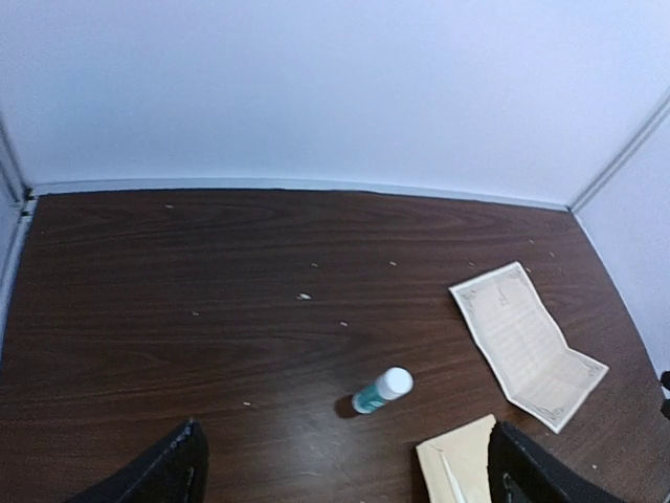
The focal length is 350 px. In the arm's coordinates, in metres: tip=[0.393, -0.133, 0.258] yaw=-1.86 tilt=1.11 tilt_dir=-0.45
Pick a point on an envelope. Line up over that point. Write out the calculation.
Envelope: pixel (452, 458)
Where the gripper would land: (266, 475)
Offset right in the image ≈ 0.203 m
Offset up in the image ≈ 0.021 m
Image right, in the arm's axes = (cos(yaw), sin(yaw)) = (cos(-1.86), sin(-1.86)) = (-0.285, -0.958)
Image up, in the arm's axes = (-sin(yaw), cos(yaw)) = (0.958, -0.285)
Move = offset right × image right + offset up × image up = 0.203 × (-0.285, -0.958) + 0.021 × (0.958, -0.285) = (-0.038, -0.200) m
Goal = tip + move = (0.393, -0.133) + (-0.038, -0.200) = (0.355, -0.333) m
Length of the move = √((-0.038)² + (-0.200)²) = 0.204 m
Already lined up (within 0.02 m)? 0.204 ≥ 0.02, so no
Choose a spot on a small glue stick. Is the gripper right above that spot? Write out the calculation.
Small glue stick: pixel (394, 383)
Where the gripper would land: (266, 475)
Offset right in the image ≈ 0.091 m
Offset up in the image ≈ 0.078 m
Image right, in the arm's axes = (cos(yaw), sin(yaw)) = (cos(-1.86), sin(-1.86)) = (-0.285, -0.958)
Image up, in the arm's axes = (-sin(yaw), cos(yaw)) = (0.958, -0.285)
Move = offset right × image right + offset up × image up = 0.091 × (-0.285, -0.958) + 0.078 × (0.958, -0.285) = (0.049, -0.109) m
Goal = tip + move = (0.393, -0.133) + (0.049, -0.109) = (0.442, -0.242) m
Length of the move = √(0.049² + (-0.109)²) = 0.120 m
Lined up (within 0.02 m)? 0.120 ≥ 0.02, so no
